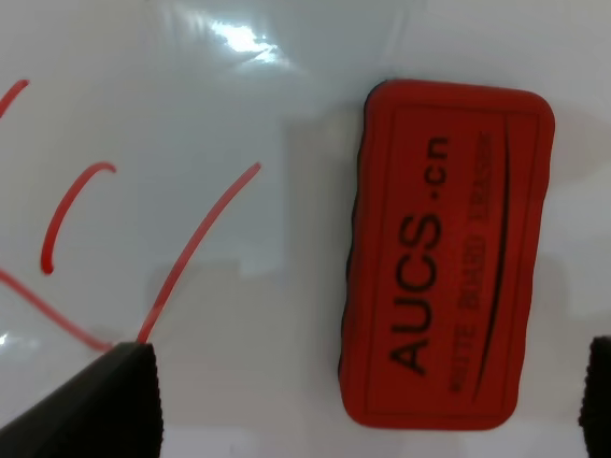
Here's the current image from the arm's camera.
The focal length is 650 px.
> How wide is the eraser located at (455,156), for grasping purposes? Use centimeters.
About 5.7 cm across.
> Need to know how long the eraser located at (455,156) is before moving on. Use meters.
close to 0.108 m
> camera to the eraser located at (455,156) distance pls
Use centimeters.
Roughly 19.7 cm.
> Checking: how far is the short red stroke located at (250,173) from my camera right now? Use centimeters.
21.2 cm.
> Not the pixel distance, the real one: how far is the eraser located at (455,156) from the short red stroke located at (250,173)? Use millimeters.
Close to 66 mm.
